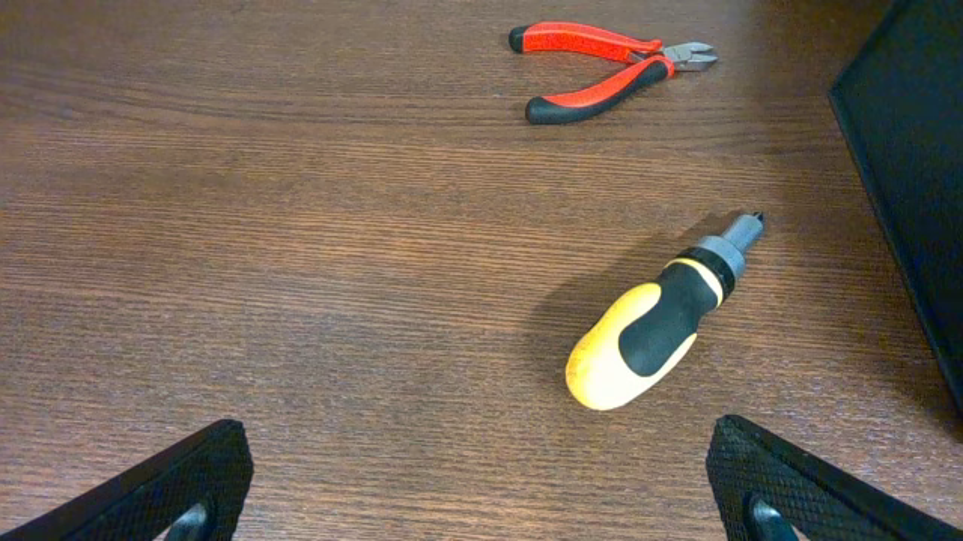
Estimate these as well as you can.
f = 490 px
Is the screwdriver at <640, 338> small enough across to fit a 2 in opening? yes
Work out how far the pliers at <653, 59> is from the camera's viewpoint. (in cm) about 25.2 cm
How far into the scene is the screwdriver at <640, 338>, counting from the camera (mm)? about 163 mm
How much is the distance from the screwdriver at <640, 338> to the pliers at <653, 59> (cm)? about 16.4 cm
